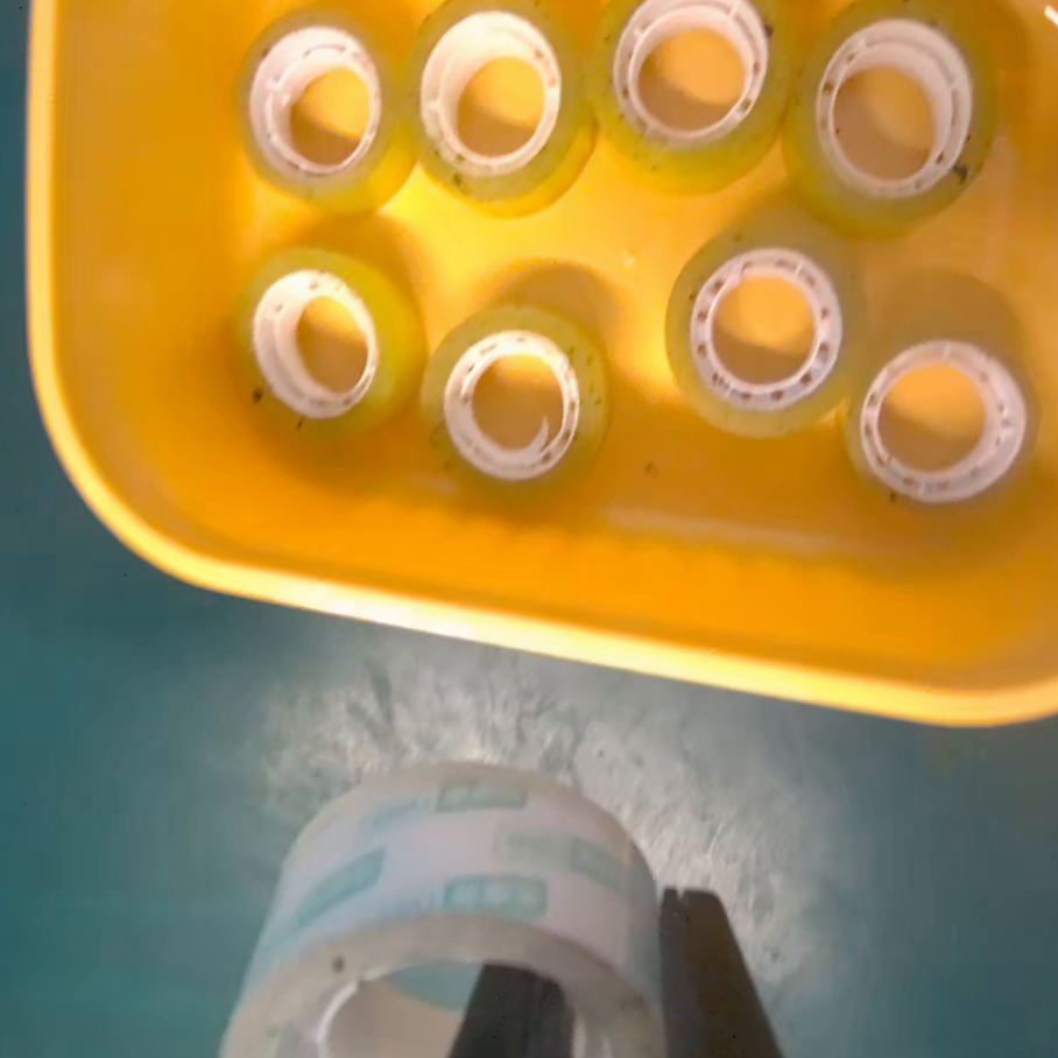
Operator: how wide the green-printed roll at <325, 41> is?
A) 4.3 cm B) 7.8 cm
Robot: A
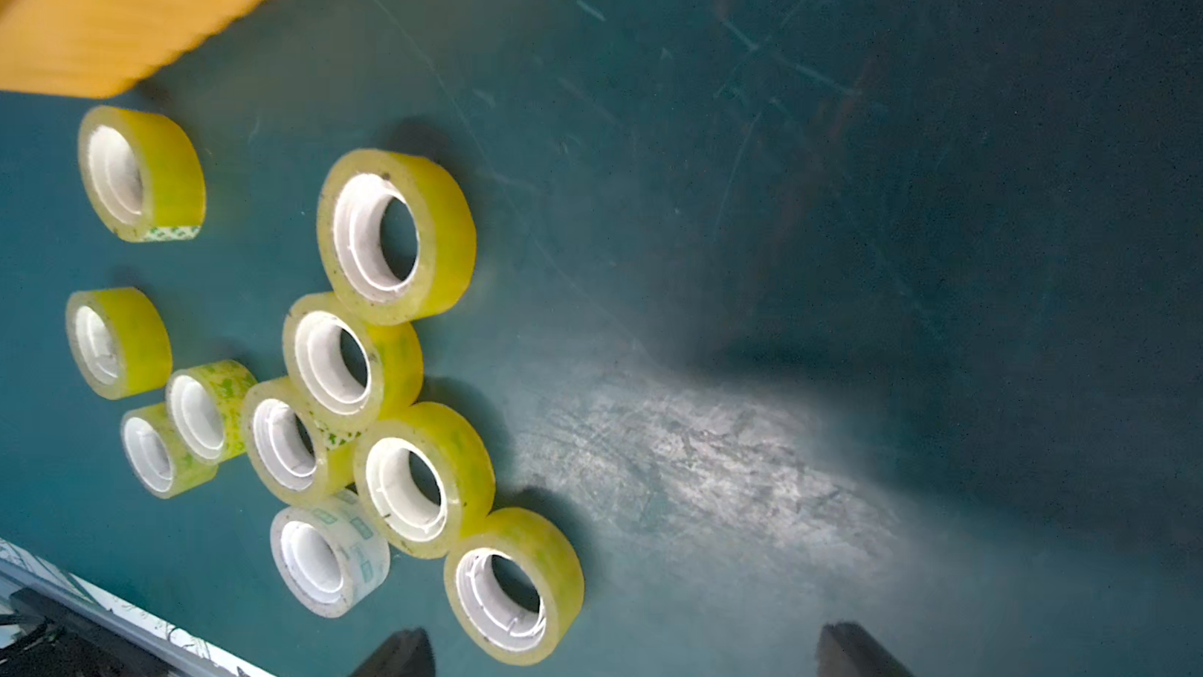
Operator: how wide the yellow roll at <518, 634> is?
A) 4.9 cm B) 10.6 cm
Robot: A
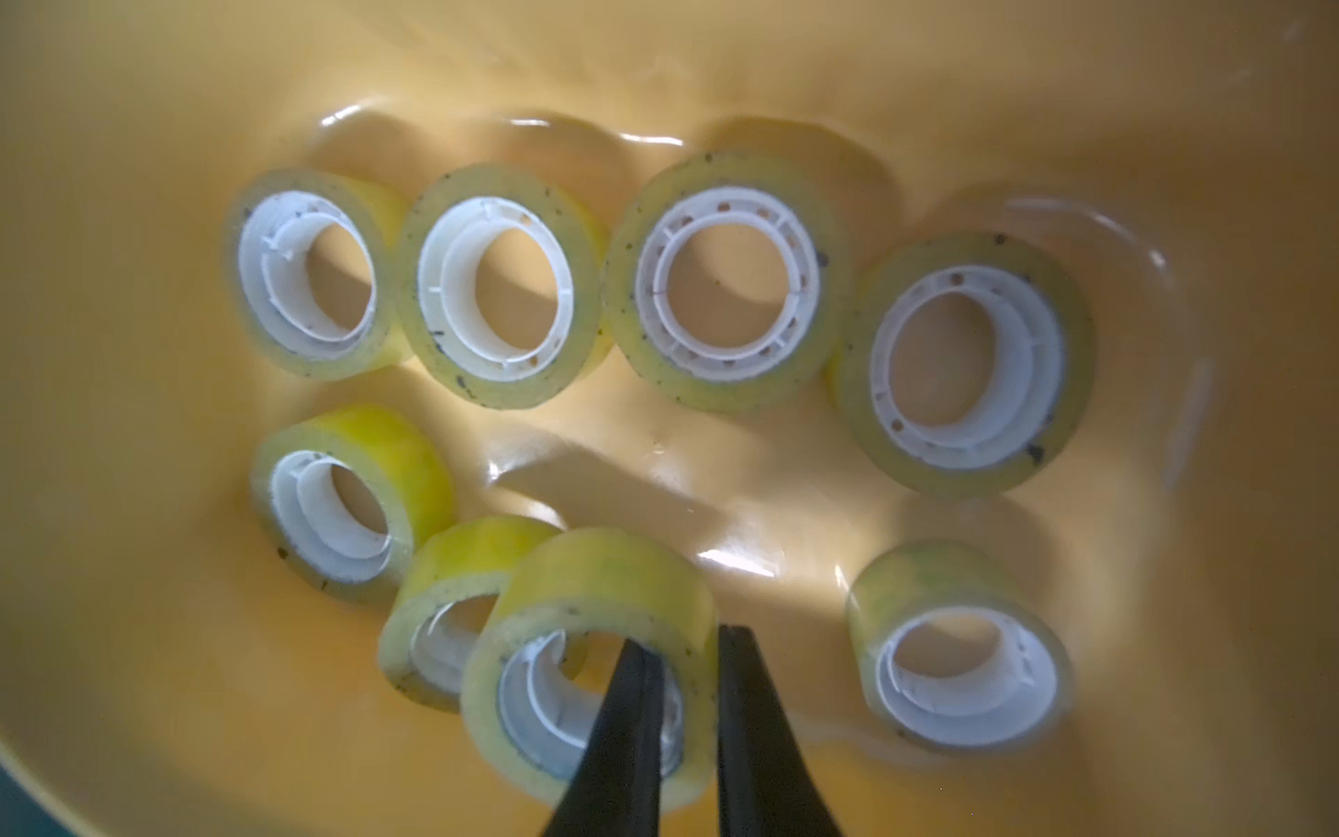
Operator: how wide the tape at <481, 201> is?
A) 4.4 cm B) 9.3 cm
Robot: A
